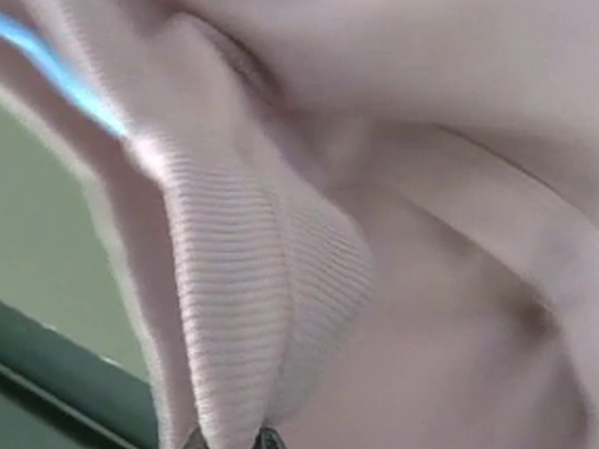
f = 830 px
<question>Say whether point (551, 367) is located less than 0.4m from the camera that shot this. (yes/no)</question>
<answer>yes</answer>
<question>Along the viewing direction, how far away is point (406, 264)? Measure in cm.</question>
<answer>Looks like 26.2cm.</answer>
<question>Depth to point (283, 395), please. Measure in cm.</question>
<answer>Estimated at 14.5cm.</answer>
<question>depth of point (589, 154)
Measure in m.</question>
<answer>Close to 0.238m.</answer>
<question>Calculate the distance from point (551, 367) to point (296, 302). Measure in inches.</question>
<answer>Roughly 5.0in.</answer>
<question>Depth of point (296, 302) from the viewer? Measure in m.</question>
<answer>Maybe 0.146m.</answer>
